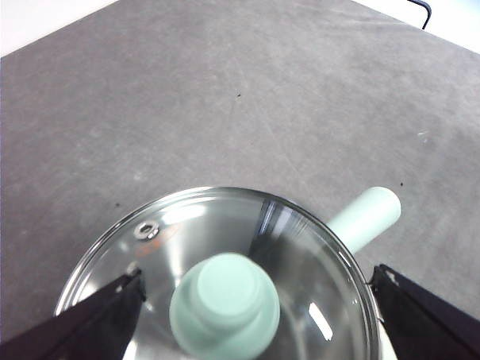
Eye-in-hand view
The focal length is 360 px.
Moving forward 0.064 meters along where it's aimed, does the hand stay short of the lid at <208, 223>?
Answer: Yes.
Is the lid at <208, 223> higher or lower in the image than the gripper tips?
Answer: In the image, the lid at <208, 223> appears higher than the gripper tips.
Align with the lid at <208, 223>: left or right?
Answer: The lid at <208, 223>? left.
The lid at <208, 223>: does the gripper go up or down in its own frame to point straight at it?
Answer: Go down.
